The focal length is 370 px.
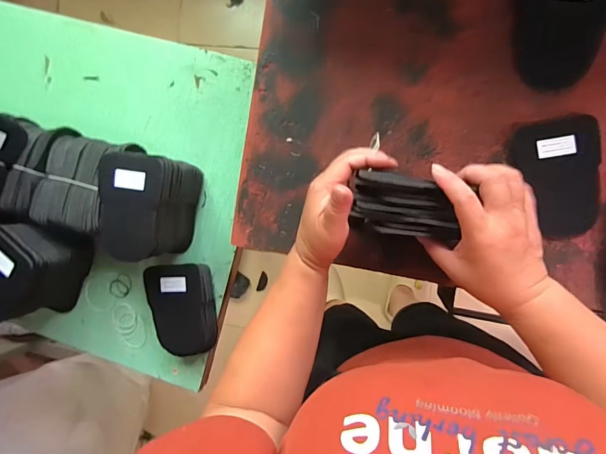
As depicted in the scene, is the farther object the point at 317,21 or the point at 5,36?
the point at 5,36

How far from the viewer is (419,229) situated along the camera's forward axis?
1.180ft

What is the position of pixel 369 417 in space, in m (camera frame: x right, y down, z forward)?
(0.045, 0.131, 0.250)

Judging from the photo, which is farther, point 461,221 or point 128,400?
point 128,400

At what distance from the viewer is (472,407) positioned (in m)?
0.255

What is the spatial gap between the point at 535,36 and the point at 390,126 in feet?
0.610

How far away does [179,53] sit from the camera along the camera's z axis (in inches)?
22.29

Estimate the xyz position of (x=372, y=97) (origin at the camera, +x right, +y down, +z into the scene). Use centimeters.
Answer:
(8.5, -15.9, 45.0)

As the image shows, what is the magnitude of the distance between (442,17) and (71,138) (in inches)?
20.72

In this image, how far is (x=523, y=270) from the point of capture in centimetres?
32.6

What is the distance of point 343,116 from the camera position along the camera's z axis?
1.501 ft

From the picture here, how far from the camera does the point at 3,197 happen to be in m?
0.516

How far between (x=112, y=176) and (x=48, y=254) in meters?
0.149

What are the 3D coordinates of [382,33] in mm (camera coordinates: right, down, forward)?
(95, -232, 440)

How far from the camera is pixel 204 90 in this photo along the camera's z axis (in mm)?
567

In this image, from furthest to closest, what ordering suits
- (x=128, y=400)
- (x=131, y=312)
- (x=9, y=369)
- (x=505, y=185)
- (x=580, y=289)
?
1. (x=9, y=369)
2. (x=128, y=400)
3. (x=131, y=312)
4. (x=580, y=289)
5. (x=505, y=185)

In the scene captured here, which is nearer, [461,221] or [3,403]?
[461,221]

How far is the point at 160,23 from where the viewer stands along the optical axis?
1329 millimetres

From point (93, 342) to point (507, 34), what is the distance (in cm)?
74.1

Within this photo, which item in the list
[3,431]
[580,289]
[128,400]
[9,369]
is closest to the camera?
[580,289]

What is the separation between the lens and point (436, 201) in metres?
0.341

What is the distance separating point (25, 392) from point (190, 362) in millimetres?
870

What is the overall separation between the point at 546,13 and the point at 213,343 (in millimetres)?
616
